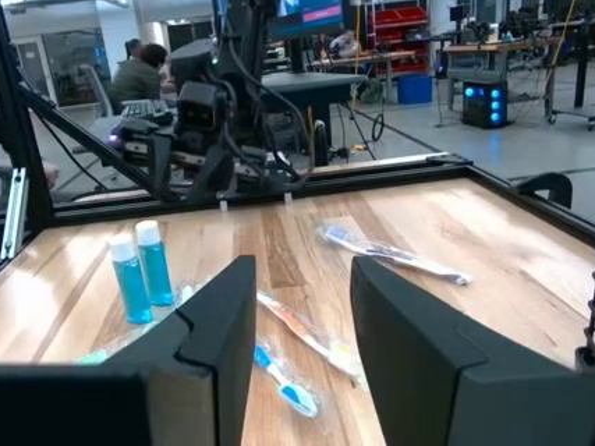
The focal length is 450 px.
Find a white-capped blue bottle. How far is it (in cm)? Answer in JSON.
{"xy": [138, 311], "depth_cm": 45.1}
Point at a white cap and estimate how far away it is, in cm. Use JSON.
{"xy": [151, 241], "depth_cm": 42.2}
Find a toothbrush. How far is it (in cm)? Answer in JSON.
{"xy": [298, 397], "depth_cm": 33.1}
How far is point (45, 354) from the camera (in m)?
0.420
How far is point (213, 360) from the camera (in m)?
0.061
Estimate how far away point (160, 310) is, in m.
0.469
